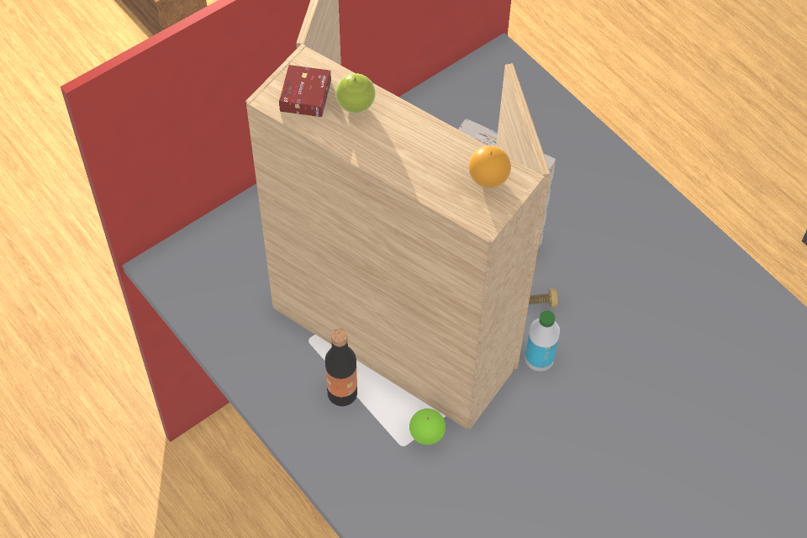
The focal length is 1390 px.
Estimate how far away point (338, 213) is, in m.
2.41
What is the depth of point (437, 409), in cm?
275.3
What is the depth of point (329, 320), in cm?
275.3
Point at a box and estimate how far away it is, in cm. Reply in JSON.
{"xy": [305, 91], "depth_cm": 230.0}
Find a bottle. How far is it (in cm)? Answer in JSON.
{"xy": [542, 342], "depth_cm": 271.0}
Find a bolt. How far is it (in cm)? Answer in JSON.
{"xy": [545, 298], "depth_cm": 286.8}
